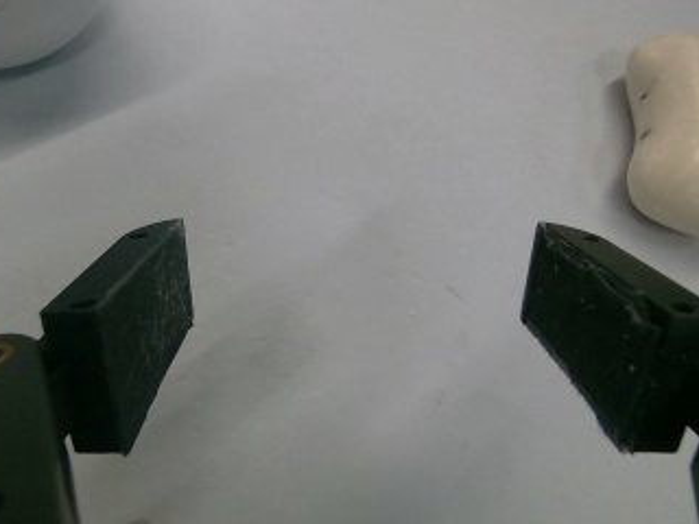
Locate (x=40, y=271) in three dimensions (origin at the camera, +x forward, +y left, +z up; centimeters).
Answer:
(13.3, 9.0, -0.3)

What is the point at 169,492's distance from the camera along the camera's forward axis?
119 mm

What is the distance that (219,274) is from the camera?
14.6cm

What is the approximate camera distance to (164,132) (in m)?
0.162

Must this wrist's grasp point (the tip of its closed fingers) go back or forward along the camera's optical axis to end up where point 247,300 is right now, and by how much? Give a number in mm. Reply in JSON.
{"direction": "forward", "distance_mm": 37}

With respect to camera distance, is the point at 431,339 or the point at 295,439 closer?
the point at 295,439

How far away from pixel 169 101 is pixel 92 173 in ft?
0.128

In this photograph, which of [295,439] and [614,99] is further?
[614,99]

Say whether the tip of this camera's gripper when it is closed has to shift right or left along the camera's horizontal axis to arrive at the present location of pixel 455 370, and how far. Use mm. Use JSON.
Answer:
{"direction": "right", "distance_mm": 34}

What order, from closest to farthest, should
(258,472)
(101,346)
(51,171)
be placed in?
(101,346) → (258,472) → (51,171)

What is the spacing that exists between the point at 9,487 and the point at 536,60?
24.4 centimetres

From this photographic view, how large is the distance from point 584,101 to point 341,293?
0.152 meters

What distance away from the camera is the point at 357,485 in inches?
5.15

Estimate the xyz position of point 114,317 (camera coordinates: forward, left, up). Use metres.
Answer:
(0.072, 0.037, -0.009)

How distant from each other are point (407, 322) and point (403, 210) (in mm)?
42

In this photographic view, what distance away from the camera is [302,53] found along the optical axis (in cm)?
19.2

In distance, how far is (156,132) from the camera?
0.161 meters

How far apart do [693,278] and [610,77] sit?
0.338ft

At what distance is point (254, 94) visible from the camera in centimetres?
17.8

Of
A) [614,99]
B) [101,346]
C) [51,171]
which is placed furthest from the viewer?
[614,99]

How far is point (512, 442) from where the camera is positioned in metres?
0.147

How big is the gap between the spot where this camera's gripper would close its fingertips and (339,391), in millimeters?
54

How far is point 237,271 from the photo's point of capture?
0.148m

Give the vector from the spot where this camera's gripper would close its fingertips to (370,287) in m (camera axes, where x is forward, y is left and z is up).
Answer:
(0.049, -0.007, -0.013)

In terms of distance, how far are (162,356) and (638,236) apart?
0.608 feet

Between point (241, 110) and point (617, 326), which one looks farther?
point (241, 110)

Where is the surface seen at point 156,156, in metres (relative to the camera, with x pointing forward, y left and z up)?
(0.158, 0.066, 0.036)
